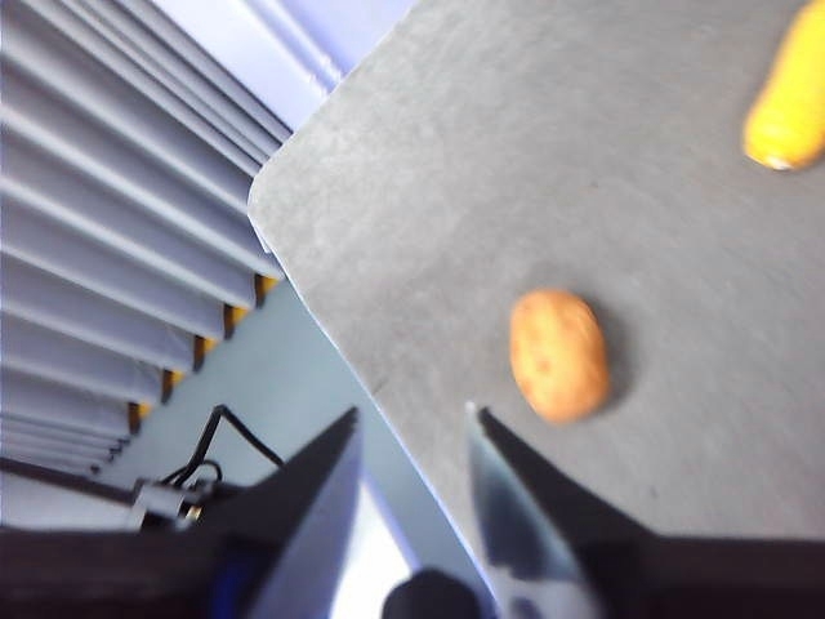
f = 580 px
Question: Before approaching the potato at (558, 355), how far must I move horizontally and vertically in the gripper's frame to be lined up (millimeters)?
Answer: right 87 millimeters, down 90 millimeters

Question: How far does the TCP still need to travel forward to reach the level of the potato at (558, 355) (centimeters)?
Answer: about 21.8 centimeters

